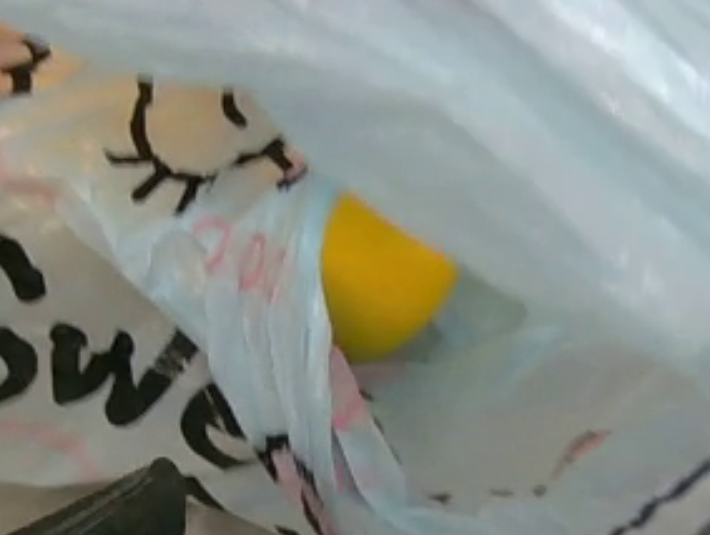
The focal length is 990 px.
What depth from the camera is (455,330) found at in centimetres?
30.3

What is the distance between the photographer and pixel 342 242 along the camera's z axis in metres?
0.272

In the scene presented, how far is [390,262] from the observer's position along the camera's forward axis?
0.914 ft

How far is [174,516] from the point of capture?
0.149 m
